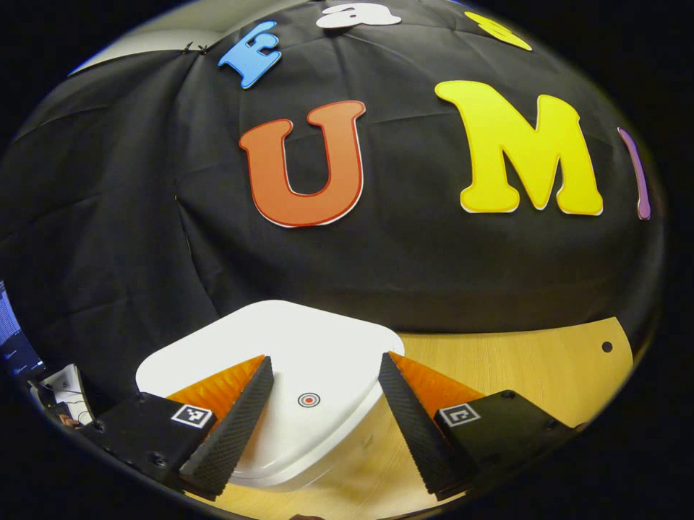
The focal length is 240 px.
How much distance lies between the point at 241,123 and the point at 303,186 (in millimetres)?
288

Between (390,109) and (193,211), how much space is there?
58.4cm

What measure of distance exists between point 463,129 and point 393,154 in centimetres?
14.9

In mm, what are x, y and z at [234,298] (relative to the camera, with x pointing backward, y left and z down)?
(-630, 338, 132)

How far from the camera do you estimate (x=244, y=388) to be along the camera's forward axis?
0.307 ft

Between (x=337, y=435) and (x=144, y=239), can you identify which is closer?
(x=337, y=435)

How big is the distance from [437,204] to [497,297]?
0.830 ft

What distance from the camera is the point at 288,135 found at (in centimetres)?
42.8

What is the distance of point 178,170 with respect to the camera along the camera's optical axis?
510 millimetres

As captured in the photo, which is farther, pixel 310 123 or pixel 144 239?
pixel 144 239

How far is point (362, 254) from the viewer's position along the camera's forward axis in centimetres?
45.4

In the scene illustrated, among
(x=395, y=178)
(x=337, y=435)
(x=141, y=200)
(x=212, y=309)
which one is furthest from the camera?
(x=212, y=309)

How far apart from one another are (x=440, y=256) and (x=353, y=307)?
232 millimetres

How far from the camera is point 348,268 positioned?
0.47m

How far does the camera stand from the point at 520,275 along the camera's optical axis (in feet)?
1.21

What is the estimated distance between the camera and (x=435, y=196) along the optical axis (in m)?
0.38

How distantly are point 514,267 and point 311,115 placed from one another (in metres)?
0.54

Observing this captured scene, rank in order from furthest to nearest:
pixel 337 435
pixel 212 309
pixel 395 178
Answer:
pixel 212 309, pixel 395 178, pixel 337 435

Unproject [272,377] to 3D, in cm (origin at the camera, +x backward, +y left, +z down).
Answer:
(-13.5, 5.1, 9.2)

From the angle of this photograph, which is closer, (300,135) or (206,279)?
(300,135)

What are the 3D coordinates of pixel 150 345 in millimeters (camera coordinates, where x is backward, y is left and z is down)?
(-465, 592, 293)

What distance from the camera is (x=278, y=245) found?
1.651 feet

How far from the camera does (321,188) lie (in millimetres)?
438
